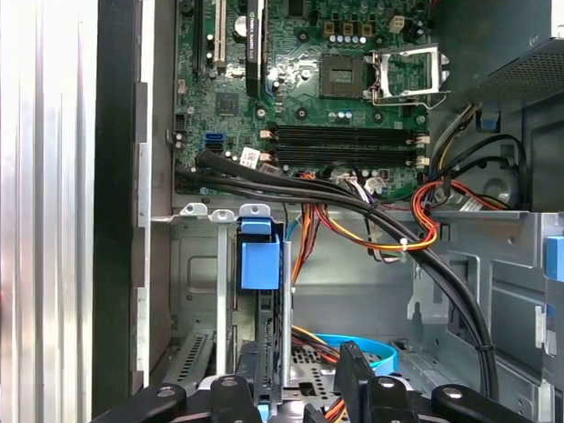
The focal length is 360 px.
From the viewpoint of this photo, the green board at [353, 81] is 35.1 cm away.
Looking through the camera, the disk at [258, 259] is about 20.6 cm away.
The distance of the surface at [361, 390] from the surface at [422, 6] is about 37.6 cm.
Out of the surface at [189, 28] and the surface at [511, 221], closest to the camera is the surface at [511, 221].
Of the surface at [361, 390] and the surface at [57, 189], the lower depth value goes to the surface at [361, 390].
